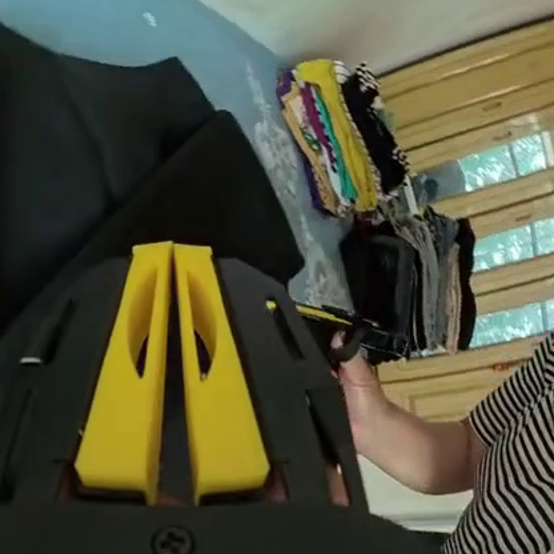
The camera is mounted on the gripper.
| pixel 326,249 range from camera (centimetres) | 98.9 |
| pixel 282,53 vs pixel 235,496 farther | pixel 282,53 |
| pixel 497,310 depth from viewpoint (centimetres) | 183.9 |
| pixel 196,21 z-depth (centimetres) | 59.5 |
